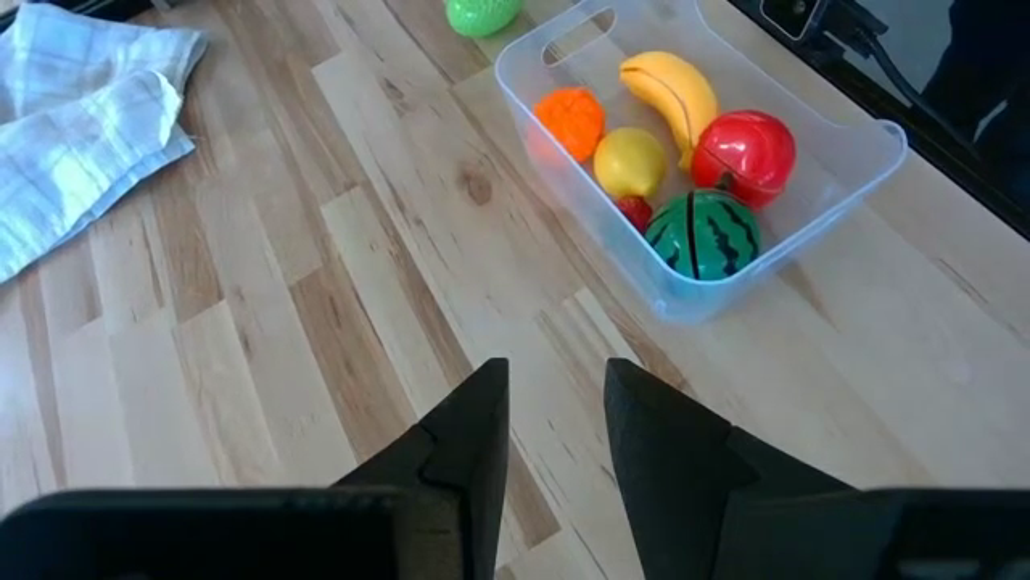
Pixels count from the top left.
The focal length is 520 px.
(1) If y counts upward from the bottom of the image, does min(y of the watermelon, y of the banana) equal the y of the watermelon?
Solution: yes
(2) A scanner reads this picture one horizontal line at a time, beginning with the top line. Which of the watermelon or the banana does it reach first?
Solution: the banana
